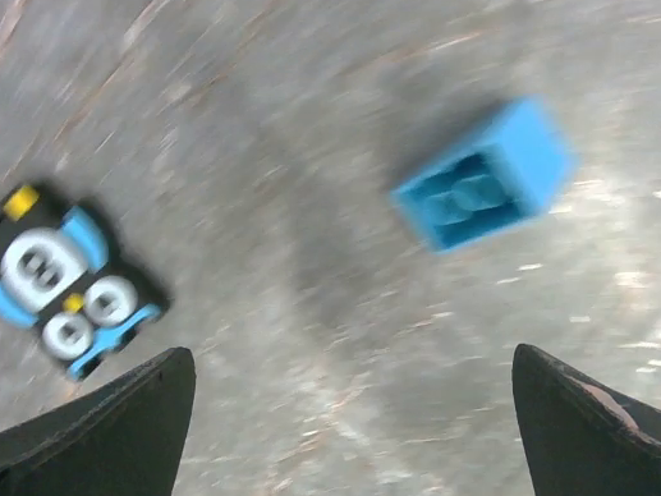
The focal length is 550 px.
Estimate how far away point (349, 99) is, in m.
0.207
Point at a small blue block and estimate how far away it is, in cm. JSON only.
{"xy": [486, 186], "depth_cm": 19.2}
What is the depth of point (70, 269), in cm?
20.8
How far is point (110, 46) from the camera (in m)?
0.200
